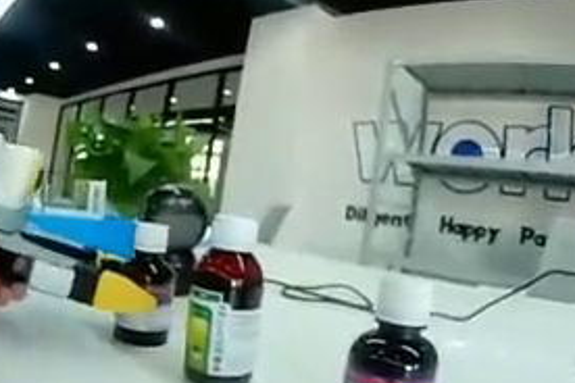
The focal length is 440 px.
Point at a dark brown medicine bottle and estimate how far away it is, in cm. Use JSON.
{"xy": [219, 321], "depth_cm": 26.9}
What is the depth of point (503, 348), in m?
0.442
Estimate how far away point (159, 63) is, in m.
5.203
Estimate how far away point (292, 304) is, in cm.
57.9
